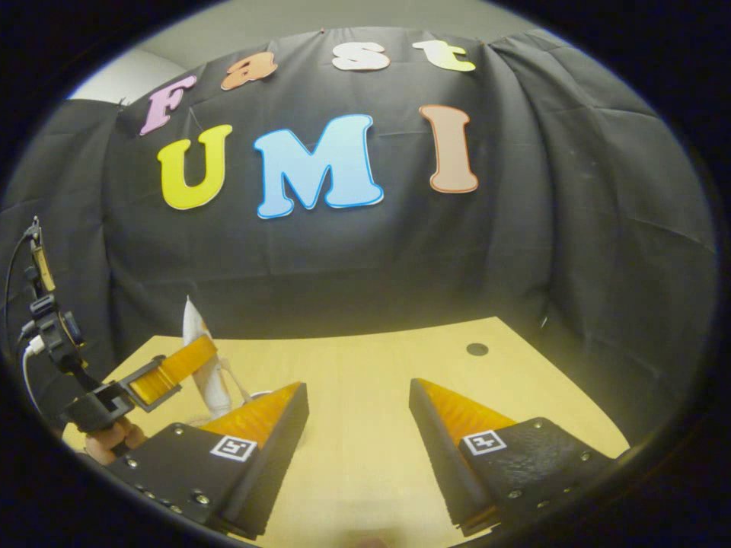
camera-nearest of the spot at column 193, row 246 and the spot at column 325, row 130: spot at column 325, row 130
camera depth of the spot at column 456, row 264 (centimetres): 63.4
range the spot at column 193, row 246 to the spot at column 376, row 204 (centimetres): 59.6
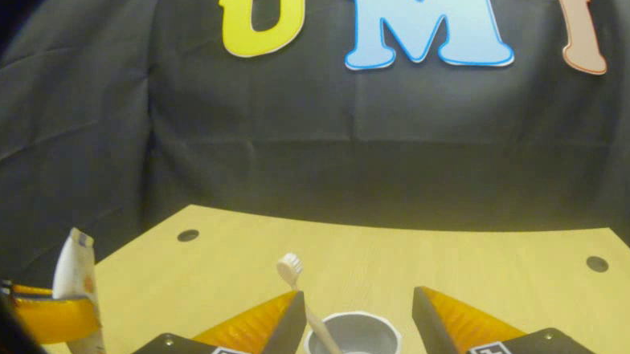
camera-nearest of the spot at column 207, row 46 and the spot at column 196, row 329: spot at column 196, row 329
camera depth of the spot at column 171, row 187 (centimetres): 86.3
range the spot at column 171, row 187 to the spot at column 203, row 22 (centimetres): 66.7
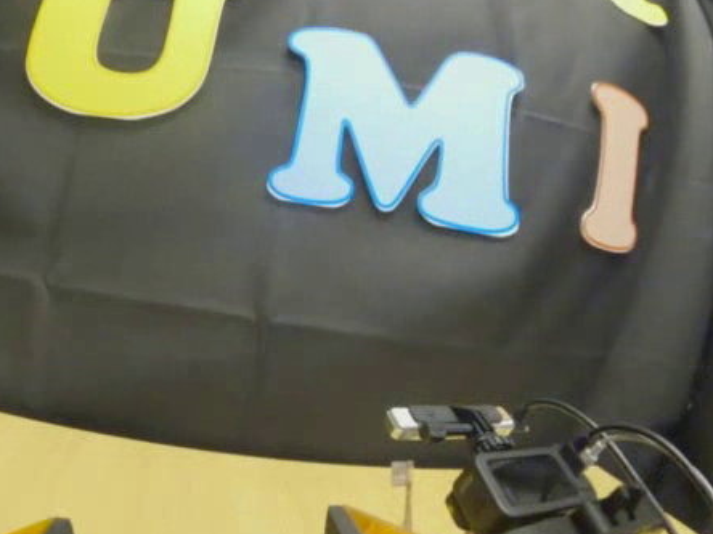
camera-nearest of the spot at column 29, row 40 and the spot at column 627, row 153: spot at column 29, row 40
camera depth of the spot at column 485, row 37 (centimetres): 91.4
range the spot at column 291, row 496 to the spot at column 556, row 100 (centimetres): 93.7
